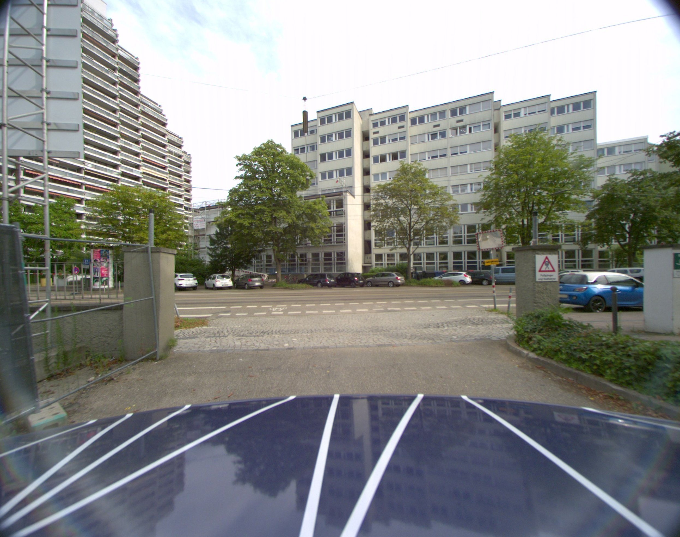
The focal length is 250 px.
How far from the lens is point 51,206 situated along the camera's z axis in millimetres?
33855

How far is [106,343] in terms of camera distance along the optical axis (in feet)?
13.5

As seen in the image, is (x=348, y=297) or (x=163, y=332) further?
(x=348, y=297)

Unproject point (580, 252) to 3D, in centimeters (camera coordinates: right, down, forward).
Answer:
(3354, -222, 3497)

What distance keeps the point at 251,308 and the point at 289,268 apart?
21.2 metres

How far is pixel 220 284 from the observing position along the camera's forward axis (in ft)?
73.8

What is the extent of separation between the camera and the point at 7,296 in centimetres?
233

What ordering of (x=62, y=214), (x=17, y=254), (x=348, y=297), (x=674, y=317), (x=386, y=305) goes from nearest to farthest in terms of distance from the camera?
(x=17, y=254), (x=674, y=317), (x=386, y=305), (x=348, y=297), (x=62, y=214)

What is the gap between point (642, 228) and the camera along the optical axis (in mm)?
28346

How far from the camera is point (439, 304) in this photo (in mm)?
11918

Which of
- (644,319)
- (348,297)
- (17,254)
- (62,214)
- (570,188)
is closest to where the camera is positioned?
(17,254)

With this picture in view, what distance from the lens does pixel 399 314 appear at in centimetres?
999

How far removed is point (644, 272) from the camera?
5.51m

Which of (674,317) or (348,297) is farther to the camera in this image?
(348,297)

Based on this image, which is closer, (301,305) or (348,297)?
(301,305)

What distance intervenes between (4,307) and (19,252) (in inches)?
22.6

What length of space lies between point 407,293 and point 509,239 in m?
21.1

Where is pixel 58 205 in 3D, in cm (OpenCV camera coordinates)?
(-4002, -894, 3480)

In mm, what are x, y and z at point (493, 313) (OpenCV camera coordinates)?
(5713, 1695, 9316)

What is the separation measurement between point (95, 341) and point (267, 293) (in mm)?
15643

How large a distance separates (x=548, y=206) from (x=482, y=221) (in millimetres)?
7229

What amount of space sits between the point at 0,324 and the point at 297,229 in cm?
2334

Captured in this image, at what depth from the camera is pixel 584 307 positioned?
877 cm
